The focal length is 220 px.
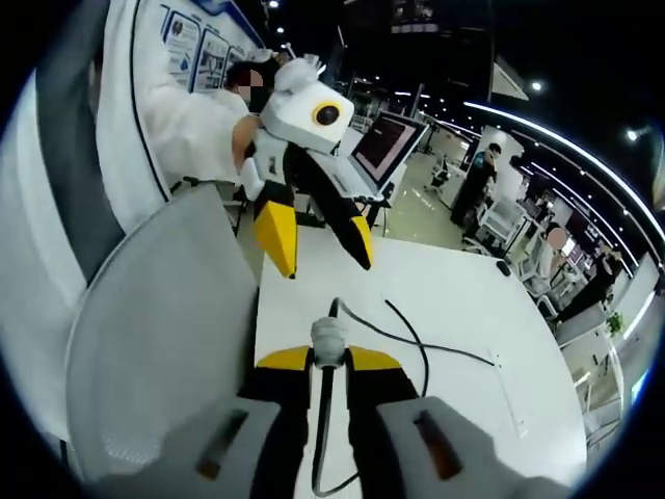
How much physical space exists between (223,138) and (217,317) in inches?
9.71

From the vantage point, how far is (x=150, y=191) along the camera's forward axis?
0.606 feet

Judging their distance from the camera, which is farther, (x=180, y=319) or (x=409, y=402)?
(x=180, y=319)

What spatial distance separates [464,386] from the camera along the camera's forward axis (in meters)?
0.345

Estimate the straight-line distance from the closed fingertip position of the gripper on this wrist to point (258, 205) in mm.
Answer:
117

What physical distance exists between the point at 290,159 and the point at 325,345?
6.35 inches

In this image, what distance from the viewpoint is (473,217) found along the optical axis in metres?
3.178

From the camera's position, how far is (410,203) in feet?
11.024

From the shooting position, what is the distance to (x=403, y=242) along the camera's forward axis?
29.04 inches

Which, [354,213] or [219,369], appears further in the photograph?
[219,369]

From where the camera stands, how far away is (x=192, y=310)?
23.1cm

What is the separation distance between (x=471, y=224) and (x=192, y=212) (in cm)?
386.3

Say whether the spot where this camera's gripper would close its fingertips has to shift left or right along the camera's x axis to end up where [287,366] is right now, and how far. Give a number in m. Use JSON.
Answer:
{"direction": "left", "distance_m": 0.024}

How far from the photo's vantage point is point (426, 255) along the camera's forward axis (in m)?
0.713

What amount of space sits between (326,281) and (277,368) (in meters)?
0.419

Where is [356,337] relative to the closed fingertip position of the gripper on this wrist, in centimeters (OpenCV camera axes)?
(4.2, 10.6, 27.6)

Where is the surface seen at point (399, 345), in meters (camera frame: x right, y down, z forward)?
(0.137, 0.196, 0.407)

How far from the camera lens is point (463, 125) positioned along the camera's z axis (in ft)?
13.726

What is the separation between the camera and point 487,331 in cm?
49.4

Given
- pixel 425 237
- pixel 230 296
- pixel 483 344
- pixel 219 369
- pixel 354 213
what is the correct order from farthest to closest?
pixel 425 237
pixel 483 344
pixel 230 296
pixel 219 369
pixel 354 213

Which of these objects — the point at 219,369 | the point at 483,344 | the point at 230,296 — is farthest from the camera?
the point at 483,344

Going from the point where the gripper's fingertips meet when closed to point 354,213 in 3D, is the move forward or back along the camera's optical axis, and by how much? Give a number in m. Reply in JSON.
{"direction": "forward", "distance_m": 0.062}

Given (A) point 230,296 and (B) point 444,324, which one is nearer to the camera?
(A) point 230,296

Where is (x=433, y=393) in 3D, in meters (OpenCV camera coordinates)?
(0.197, 0.279, 0.328)

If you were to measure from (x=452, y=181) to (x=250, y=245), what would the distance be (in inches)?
147.71

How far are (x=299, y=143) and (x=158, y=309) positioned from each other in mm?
227

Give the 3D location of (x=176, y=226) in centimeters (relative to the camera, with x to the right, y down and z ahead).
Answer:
(-18.8, -3.0, 21.2)
